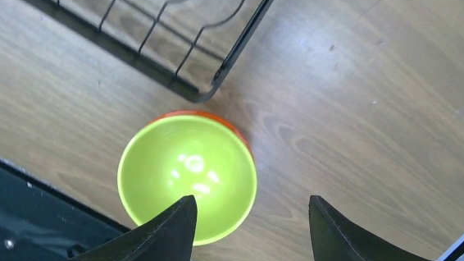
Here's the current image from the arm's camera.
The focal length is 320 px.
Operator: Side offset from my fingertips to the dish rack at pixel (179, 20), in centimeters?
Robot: left by 7.0 cm
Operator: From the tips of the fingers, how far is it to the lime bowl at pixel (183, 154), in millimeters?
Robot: roughly 163 mm
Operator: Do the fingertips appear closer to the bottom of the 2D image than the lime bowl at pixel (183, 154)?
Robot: yes
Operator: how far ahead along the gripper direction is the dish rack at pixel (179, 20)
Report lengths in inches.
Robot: roughly 8.0 in
